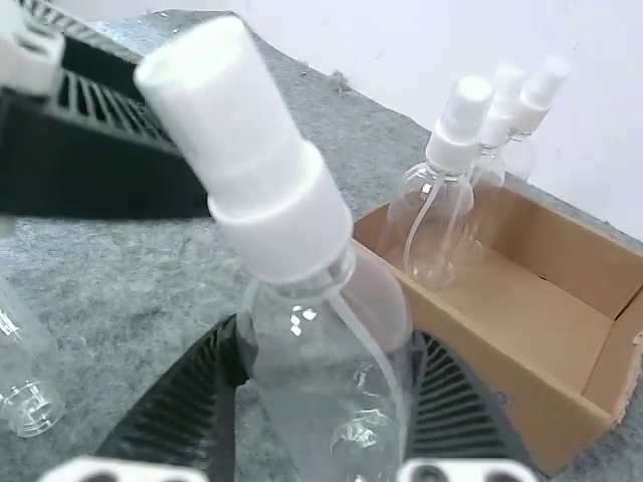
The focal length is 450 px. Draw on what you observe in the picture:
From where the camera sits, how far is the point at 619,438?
250 mm

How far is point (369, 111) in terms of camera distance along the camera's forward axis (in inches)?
21.80

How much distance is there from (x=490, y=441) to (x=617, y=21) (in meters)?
0.43

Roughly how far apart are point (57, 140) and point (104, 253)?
15.4 centimetres

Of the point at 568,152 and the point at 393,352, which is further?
the point at 568,152

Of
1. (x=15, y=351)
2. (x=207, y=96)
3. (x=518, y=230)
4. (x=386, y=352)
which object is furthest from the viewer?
(x=518, y=230)

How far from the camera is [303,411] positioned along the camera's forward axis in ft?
0.39

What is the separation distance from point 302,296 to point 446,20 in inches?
18.30

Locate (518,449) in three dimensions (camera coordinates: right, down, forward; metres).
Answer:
(0.033, 0.037, 0.081)

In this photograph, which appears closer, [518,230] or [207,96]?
[207,96]

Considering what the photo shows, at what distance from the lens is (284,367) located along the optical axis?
11.1 cm

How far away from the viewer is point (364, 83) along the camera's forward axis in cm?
57.2

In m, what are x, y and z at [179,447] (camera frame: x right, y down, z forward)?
(-0.028, 0.038, 0.084)

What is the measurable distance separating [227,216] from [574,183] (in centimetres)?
45.6

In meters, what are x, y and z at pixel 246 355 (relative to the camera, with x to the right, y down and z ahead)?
(-0.022, 0.029, 0.116)

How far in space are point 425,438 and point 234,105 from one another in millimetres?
68

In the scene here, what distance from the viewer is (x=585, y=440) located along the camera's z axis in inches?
8.28

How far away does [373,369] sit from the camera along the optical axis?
0.359 ft

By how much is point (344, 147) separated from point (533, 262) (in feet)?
0.73

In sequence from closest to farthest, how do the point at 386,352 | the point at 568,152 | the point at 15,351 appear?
the point at 386,352, the point at 15,351, the point at 568,152

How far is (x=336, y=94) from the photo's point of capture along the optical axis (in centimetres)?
57.4

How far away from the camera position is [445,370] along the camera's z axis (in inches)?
4.07

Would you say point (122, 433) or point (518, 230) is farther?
point (518, 230)
